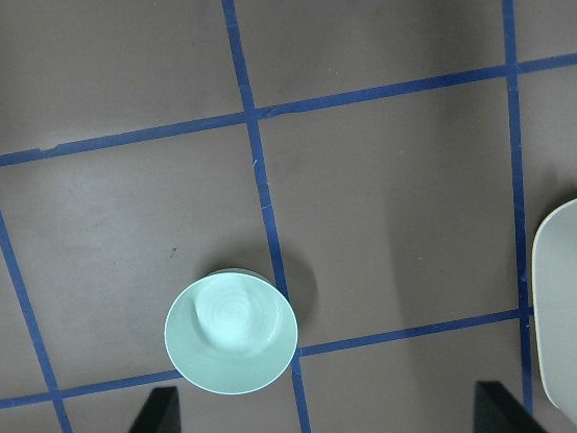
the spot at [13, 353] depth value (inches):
18.7
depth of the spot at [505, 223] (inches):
18.2
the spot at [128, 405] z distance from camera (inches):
19.4
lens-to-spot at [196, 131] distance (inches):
17.0
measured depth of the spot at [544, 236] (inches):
18.0
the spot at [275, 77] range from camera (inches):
16.6
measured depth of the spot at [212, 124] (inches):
16.9
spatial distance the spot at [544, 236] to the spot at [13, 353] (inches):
20.7
